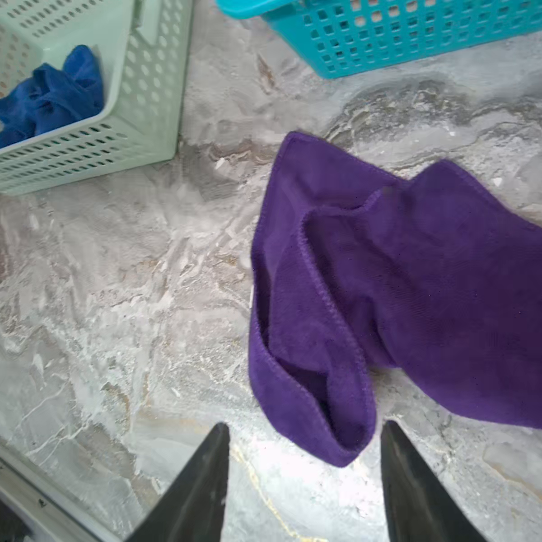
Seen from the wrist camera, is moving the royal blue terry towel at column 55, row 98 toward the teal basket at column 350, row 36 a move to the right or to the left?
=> Right
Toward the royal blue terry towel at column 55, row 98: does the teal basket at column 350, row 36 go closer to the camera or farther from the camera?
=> Farther
